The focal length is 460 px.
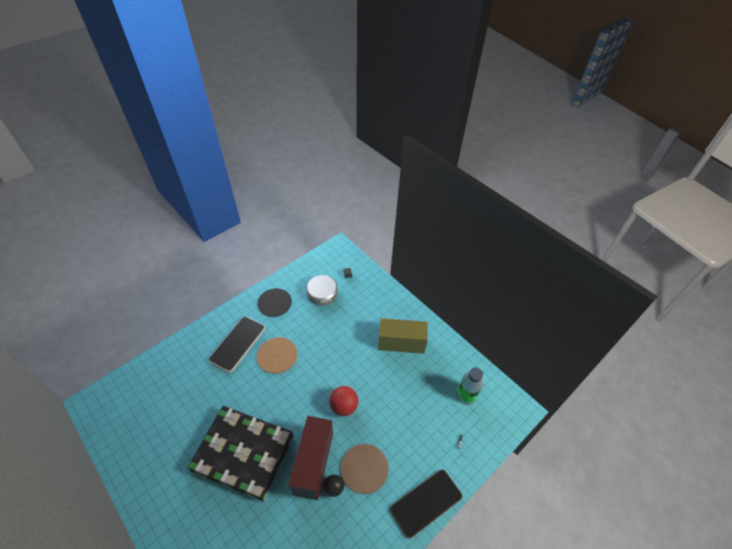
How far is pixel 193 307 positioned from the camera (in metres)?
2.269

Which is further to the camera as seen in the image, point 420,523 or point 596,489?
point 596,489

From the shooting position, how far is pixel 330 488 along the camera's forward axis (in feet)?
3.036

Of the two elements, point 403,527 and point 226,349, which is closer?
point 403,527

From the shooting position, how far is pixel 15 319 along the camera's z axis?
7.237ft

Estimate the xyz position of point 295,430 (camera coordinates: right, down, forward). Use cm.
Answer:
(-16.1, 35.3, 103.7)

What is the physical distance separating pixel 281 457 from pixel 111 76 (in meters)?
2.063

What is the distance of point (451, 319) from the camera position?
5.565 ft

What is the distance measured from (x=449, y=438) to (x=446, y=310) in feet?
2.327

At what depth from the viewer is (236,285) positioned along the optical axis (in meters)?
2.359

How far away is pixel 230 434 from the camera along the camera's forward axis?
99.7 centimetres

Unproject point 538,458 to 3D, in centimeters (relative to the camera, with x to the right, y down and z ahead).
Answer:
(69.6, 74.4, 184.8)

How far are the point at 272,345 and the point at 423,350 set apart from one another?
0.384 m

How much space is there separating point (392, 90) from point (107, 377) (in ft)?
7.127

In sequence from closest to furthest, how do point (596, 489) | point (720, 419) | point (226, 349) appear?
point (226, 349) → point (596, 489) → point (720, 419)

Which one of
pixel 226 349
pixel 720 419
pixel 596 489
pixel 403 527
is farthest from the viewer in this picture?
pixel 720 419

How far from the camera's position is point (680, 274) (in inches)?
97.22

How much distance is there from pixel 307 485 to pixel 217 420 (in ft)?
0.871

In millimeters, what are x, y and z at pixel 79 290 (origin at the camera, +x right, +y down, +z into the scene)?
(-1454, 81, 2321)

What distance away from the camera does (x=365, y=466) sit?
0.988 metres

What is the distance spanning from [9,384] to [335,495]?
0.633 metres

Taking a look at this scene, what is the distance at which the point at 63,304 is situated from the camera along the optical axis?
2.267 metres

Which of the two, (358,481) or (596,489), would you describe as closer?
(358,481)
